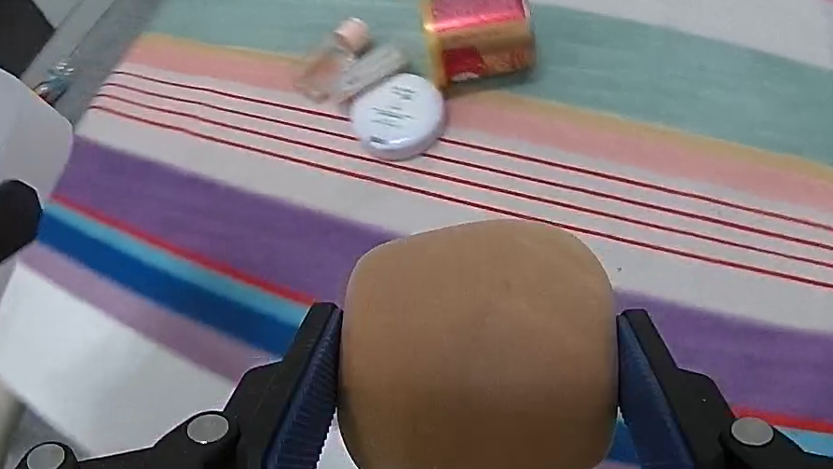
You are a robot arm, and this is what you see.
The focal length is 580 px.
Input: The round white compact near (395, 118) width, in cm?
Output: I'd estimate 5.5 centimetres.
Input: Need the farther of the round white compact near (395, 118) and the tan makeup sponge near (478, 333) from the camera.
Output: The round white compact, by depth.
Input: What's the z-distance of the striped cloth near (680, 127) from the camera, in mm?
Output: That's 338 millimetres.
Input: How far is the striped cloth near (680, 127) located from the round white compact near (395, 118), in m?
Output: Somewhere around 0.174 metres.
